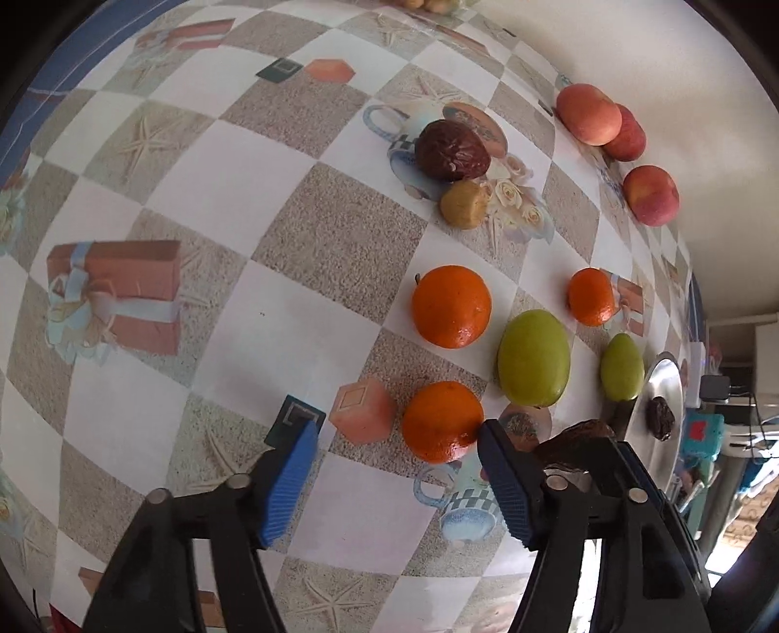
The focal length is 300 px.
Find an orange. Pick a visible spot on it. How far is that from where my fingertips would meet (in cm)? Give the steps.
Where the fingertips would meet: at (393, 420), depth: about 13.1 cm
Orange: at (444, 416), depth: about 11.2 cm
Ahead = object depth - fingertip depth = 11.2 - 13.1 = -1.9 cm
Right of the fingertips: about 2.0 cm
Down from the fingertips: about -0.6 cm
Straight-line distance = sqrt(ahead^2 + right^2 + down^2) = sqrt((-1.9)^2 + 2.0^2 + (-0.6)^2) = 2.8 cm
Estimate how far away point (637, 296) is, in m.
0.221
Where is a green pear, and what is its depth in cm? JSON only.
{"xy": [621, 363], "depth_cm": 17.3}
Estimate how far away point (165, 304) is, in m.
0.098
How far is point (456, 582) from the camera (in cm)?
14.5
